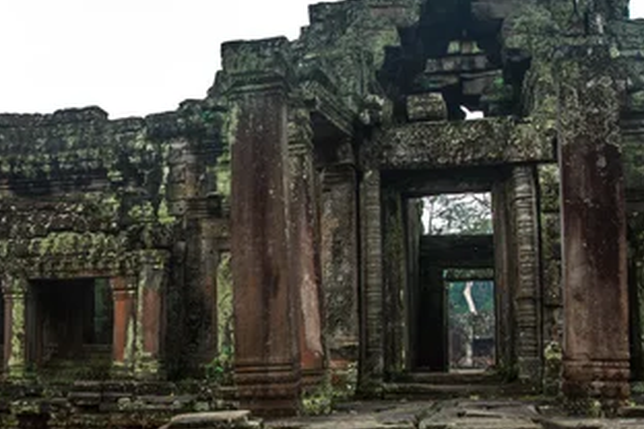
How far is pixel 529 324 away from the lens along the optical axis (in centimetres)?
1086

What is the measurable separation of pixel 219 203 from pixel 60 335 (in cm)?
355

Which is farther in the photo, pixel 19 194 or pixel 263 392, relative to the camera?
pixel 19 194

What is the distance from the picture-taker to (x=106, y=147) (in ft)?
47.0

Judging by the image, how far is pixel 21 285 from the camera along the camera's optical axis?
40.5 feet

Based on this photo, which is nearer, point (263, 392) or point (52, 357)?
point (263, 392)

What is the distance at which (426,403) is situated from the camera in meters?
9.87

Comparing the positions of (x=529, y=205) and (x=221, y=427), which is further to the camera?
(x=529, y=205)

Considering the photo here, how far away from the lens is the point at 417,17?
39.3ft

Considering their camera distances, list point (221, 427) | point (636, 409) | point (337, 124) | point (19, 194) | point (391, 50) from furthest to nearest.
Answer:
point (19, 194)
point (391, 50)
point (337, 124)
point (636, 409)
point (221, 427)

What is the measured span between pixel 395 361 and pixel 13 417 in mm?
5261

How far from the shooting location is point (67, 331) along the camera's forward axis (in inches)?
540

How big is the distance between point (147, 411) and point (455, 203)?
40467mm

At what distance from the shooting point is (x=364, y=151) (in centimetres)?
1128

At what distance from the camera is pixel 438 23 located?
12797 millimetres

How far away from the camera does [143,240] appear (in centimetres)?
1194

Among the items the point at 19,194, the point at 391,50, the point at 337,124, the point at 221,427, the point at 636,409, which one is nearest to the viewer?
the point at 221,427

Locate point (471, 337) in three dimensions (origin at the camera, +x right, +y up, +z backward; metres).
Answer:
(6.32, -5.25, -36.50)

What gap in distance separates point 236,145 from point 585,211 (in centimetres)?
306

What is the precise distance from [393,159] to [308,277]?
120 inches

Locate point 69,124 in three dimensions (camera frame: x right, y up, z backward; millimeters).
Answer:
(-4513, 1605, -14885)

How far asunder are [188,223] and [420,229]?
5.23 meters

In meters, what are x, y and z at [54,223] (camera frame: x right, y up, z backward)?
(-4.05, -0.14, -12.54)
